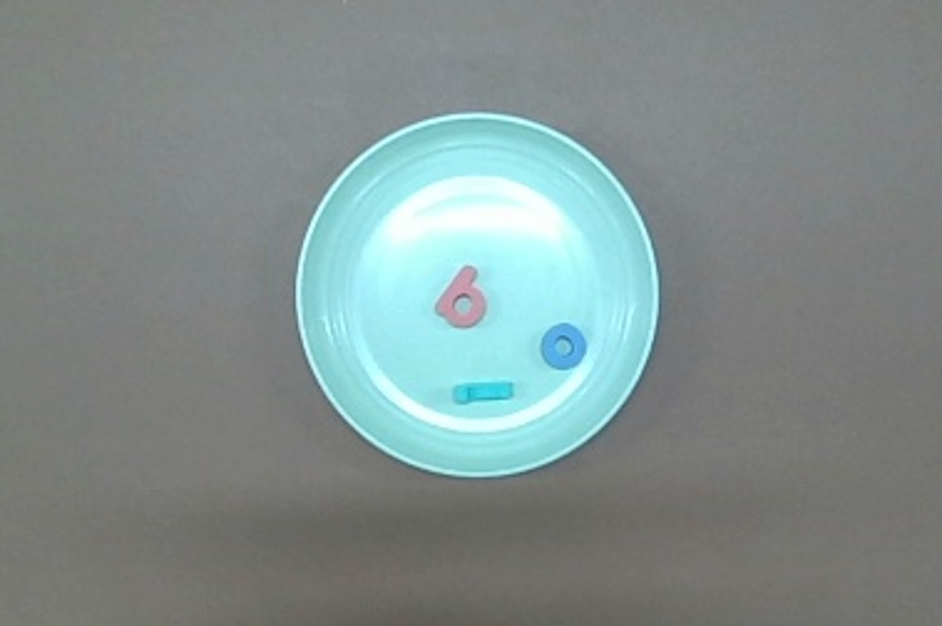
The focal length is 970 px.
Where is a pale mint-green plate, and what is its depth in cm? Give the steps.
Location: (475, 272)
Edge pixels: (297, 295), (657, 295)
Size in the image = 657 - 297 = 360 px
True size ≈ 19.7 cm
Distance from the camera = focal length × true size / size in the image = 970 × 19.7 / 360 = 53.1 cm
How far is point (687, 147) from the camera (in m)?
0.54
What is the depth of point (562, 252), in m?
0.54
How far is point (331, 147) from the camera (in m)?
0.54
